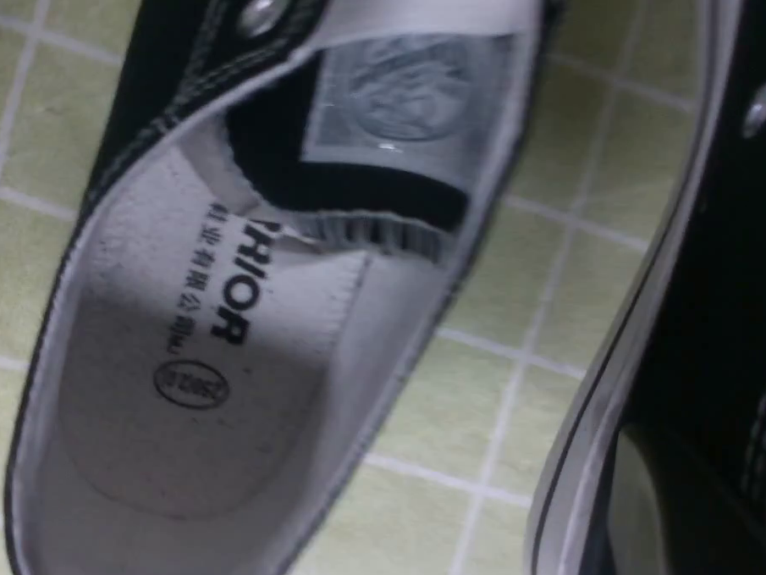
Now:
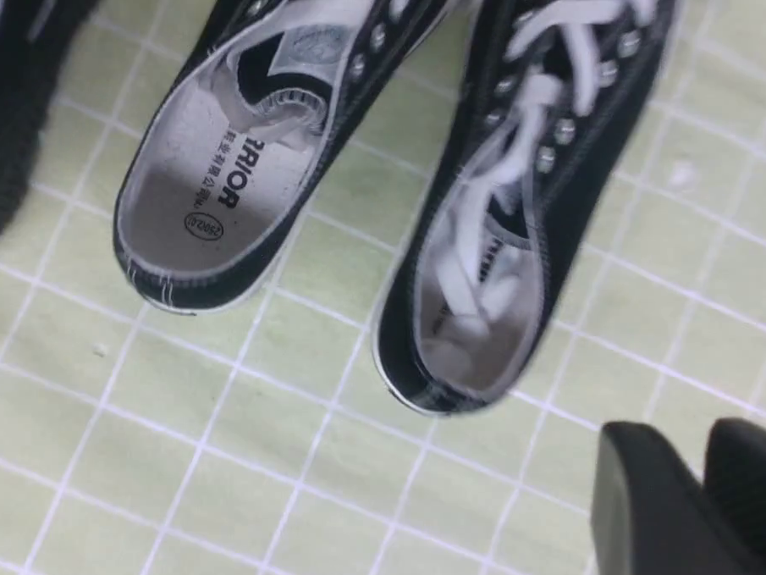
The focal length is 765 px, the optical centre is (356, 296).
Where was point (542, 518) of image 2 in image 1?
out of view
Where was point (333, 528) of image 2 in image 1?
out of view
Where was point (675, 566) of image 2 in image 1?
on the gripper
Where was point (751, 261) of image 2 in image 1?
out of view
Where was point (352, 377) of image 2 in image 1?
[467, 569]
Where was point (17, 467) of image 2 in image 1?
out of view
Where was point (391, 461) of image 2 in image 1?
out of view
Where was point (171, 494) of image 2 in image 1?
out of view
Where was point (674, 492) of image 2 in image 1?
on the gripper
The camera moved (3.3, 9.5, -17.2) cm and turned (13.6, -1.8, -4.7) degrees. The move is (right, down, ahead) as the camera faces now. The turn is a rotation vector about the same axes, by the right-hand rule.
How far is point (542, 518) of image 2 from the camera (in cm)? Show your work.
Same point in image 1: out of view, so can't triangulate
Estimated depth ~ 37.6 cm
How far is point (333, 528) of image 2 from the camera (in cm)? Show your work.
Same point in image 1: out of view, so can't triangulate
Estimated depth ~ 36.6 cm
